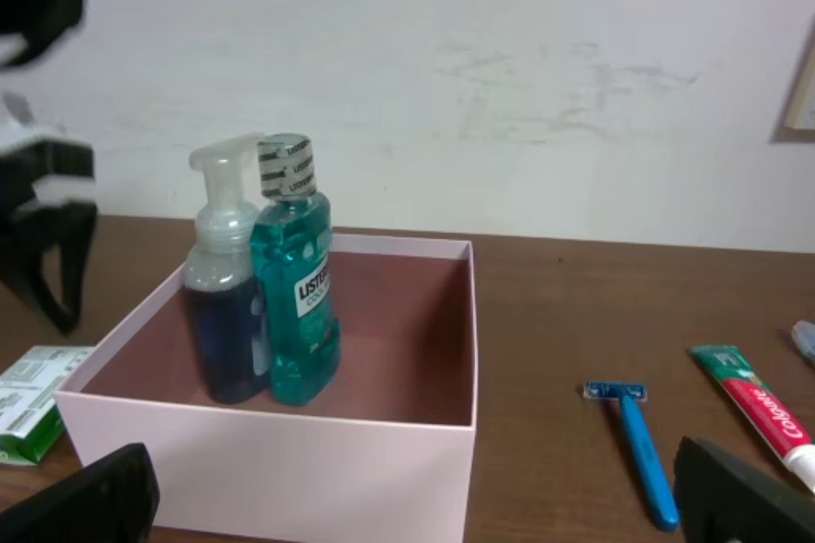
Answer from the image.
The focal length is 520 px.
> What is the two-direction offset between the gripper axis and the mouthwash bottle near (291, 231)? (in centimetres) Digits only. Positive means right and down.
(-6.6, 2.6)
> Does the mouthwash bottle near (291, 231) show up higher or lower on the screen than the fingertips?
higher
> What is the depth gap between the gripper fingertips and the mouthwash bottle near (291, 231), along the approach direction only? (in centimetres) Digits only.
21.3
